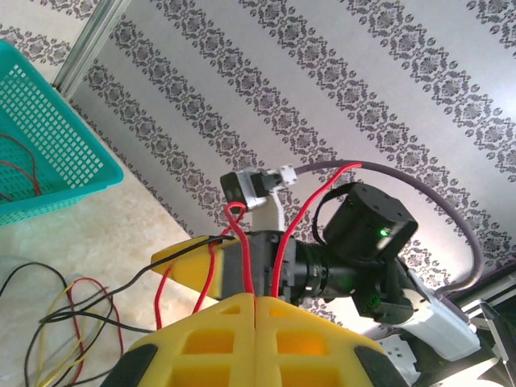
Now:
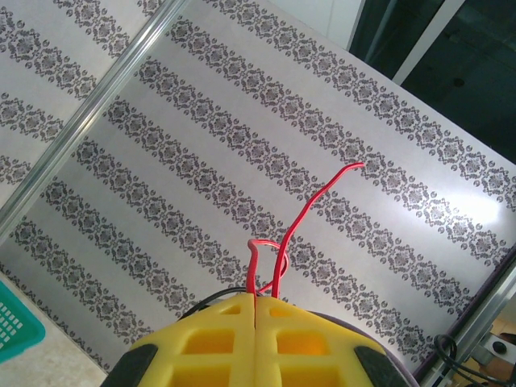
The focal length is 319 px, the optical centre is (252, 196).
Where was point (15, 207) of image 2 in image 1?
[86, 48]
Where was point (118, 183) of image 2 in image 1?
[191, 28]
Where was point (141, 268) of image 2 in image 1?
[211, 128]
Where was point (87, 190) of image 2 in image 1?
[157, 34]
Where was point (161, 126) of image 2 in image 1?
out of view
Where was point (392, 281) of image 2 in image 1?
[493, 181]
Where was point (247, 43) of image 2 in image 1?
out of view
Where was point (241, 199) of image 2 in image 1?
[331, 60]
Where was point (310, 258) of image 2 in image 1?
[399, 140]
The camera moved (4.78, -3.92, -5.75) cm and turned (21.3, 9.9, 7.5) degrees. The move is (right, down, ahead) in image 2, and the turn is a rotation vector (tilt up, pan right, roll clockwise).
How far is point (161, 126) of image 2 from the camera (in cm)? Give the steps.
Same point in image 1: out of view, so can't triangulate
Estimated depth ≈ 80.8 cm
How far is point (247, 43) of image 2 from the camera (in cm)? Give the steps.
Same point in image 1: out of view, so can't triangulate
Estimated depth ≈ 79.7 cm
